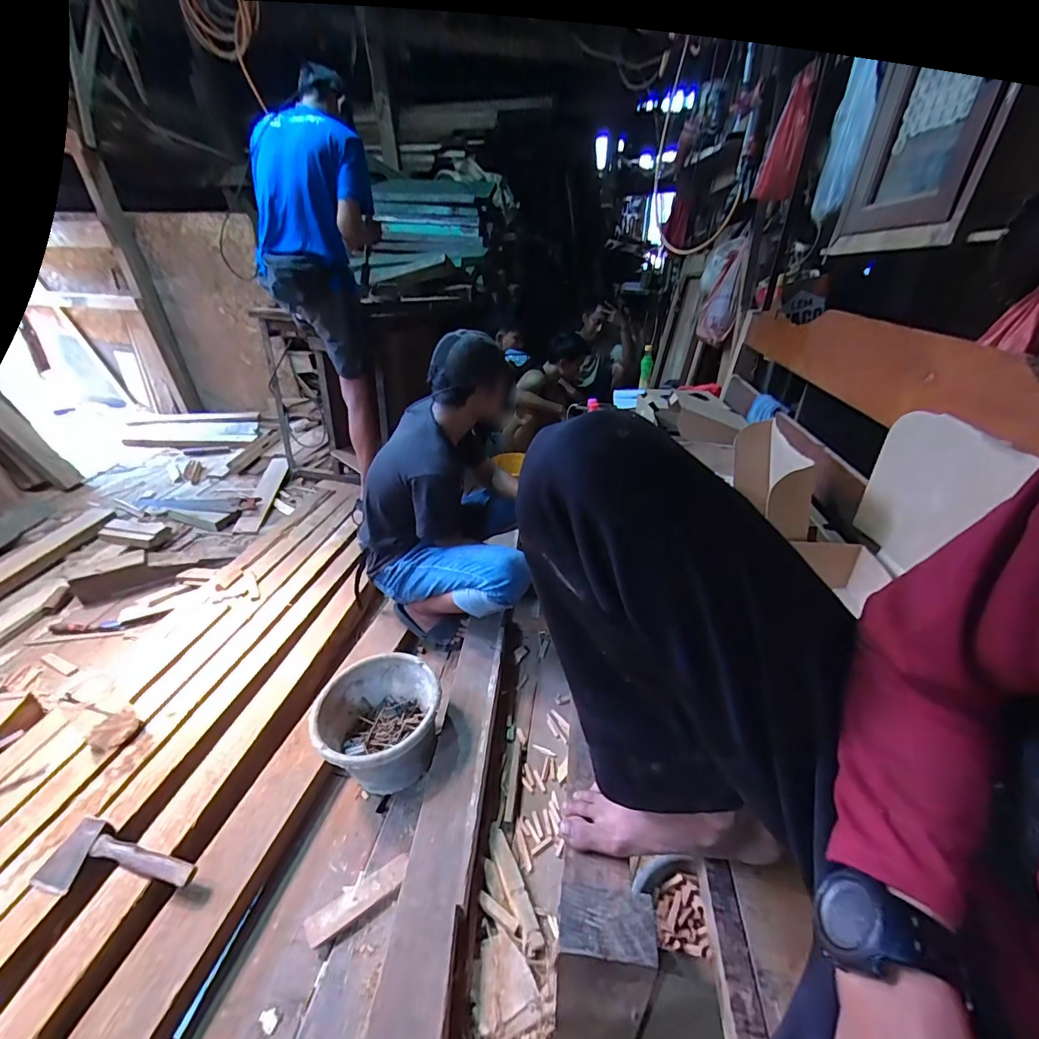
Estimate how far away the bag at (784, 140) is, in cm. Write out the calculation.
Endpoints: (816, 61), (768, 202)
Real span ≈ 37.5 cm
Span in pixels = sqrt((816 - 768)^2 + (202 - 61)^2) = 149 px
Focal length ≈ 450 px
Distance from the camera = focal length * real span / span in pixels = 450 * 37.5 / 149 = 113.3 cm
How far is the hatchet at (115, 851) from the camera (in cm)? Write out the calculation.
Endpoints: (30, 879), (196, 868)
Real span ≈ 29.5 cm
Span in pixels = sqrt((196 - 30)^2 + (879 - 868)^2) = 166 px
Distance from the camera = focal length * real span / span in pixels = 450 * 29.5 / 166 = 80.0 cm
